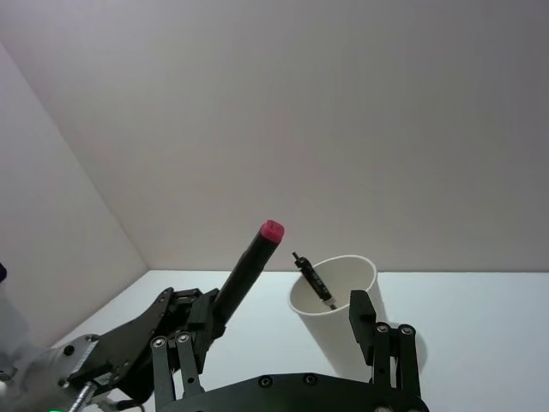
The z-distance from the camera to the pen at (249, 261) is 194 mm.
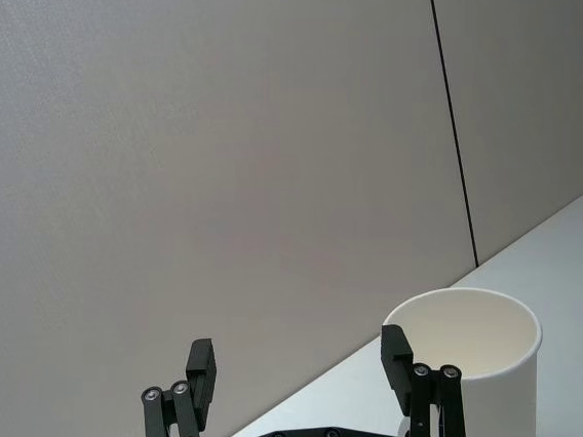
The z-distance from the camera to the white paper cup at (475, 365) is 276 mm.
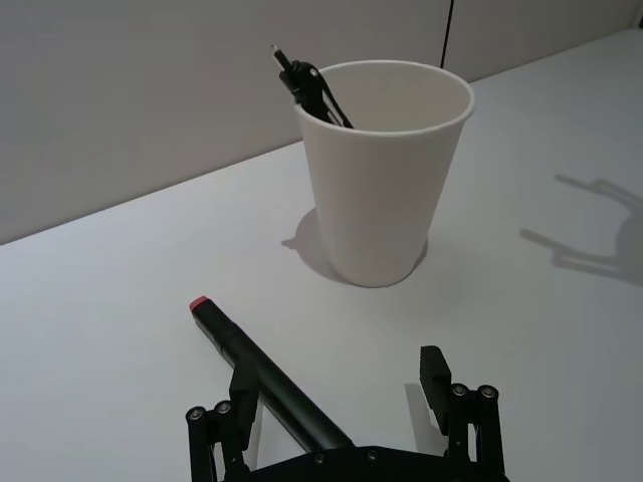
The z-distance from the camera to the white paper cup at (382, 191) is 195 mm.
